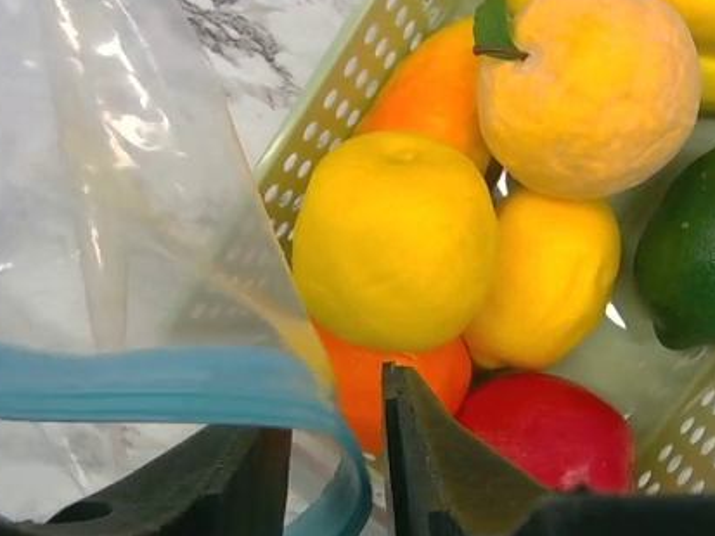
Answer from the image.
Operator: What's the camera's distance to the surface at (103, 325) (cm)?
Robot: ~35.4 cm
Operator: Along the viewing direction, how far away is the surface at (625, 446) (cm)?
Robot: ~25.6 cm
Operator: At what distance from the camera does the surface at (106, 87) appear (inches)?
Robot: ~13.6 in
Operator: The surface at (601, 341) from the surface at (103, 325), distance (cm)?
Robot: ~25.0 cm
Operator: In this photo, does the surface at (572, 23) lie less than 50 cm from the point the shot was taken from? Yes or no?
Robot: yes
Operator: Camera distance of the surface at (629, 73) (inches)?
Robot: ~8.4 in
